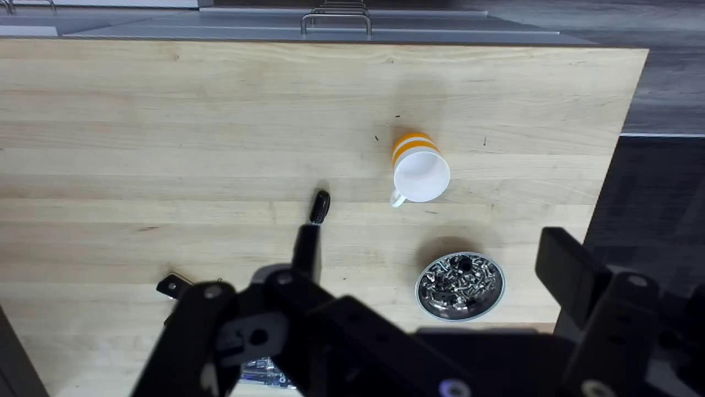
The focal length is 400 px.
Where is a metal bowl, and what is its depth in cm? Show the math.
Position in the image: (484, 305)
Edges: (415, 286), (503, 286)
Apparent size = 503 - 415 = 88 px
Real size ~ 14.7 cm
Depth = focal length * real size / apparent size = 400 * 14.7 / 88 = 66.8 cm
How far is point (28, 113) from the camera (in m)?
0.570
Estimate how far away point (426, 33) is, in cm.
55.6
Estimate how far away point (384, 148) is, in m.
0.594
